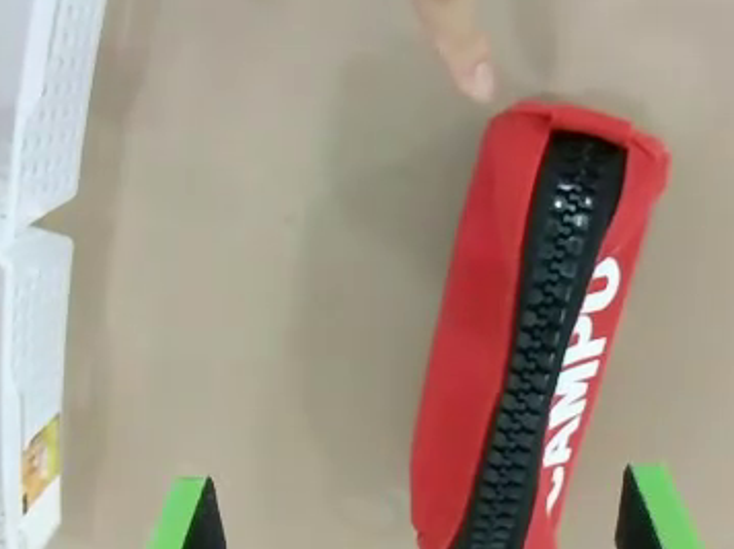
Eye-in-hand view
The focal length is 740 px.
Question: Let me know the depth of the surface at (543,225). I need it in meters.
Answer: 0.240

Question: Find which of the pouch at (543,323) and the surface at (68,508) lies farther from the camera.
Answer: surface at (68,508)

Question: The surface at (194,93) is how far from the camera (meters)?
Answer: 0.348

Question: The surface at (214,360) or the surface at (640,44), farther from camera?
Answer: surface at (214,360)

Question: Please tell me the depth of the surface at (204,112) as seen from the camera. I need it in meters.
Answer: 0.350

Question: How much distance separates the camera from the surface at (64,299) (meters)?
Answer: 0.383

